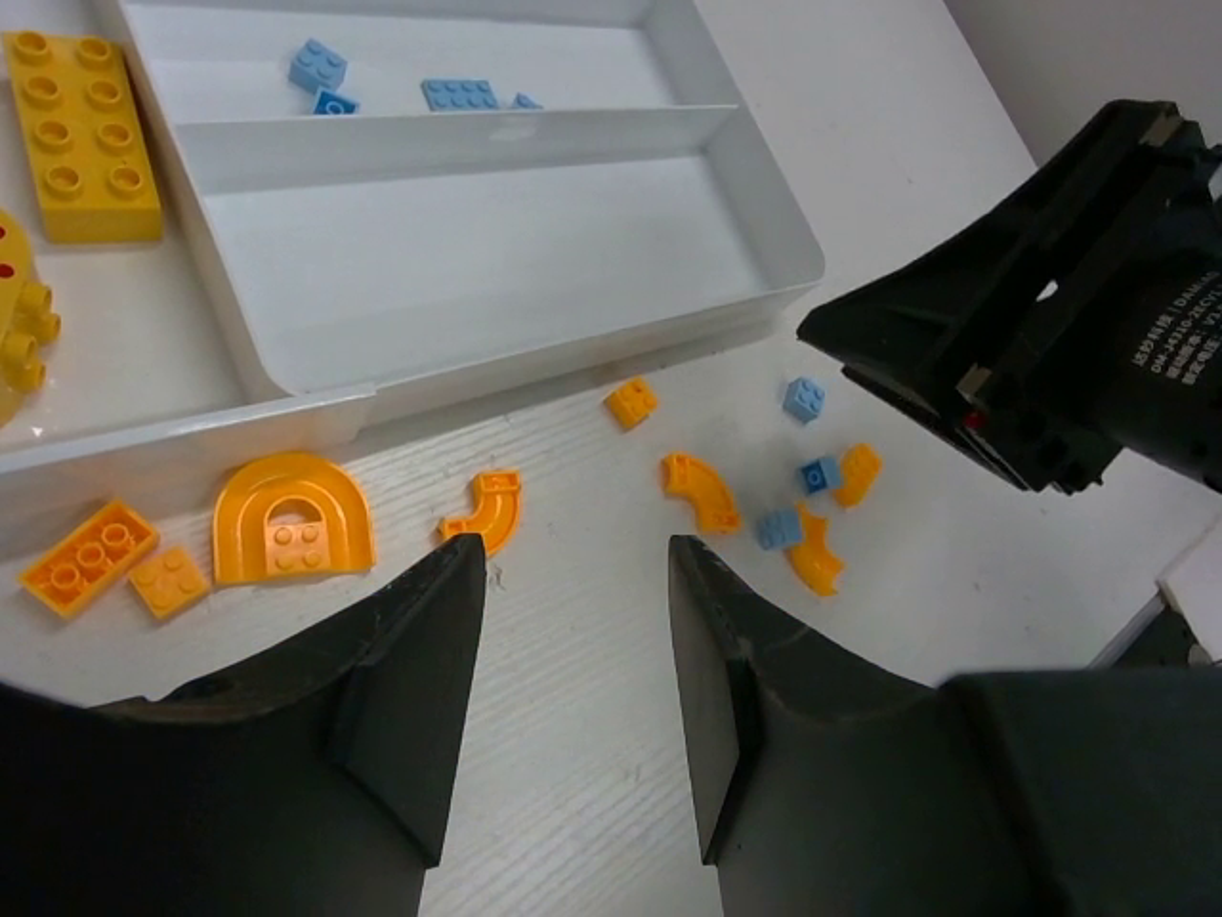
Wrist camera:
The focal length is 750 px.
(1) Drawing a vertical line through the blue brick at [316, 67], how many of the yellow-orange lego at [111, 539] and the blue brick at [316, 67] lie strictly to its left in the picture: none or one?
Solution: One.
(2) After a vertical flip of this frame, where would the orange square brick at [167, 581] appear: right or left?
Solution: Left.
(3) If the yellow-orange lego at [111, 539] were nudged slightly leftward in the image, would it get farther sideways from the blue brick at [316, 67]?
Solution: Yes.
